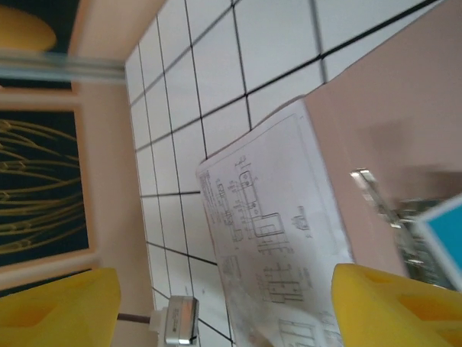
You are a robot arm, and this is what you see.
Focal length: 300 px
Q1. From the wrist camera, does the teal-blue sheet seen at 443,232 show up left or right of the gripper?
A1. right

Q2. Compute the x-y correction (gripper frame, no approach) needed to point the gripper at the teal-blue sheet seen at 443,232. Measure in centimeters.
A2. right 12.3 cm, down 3.2 cm

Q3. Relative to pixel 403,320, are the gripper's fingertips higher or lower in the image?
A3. higher

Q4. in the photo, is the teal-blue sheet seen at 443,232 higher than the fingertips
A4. yes

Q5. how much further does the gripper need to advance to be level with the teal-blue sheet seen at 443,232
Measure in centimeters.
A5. approximately 6.6 cm

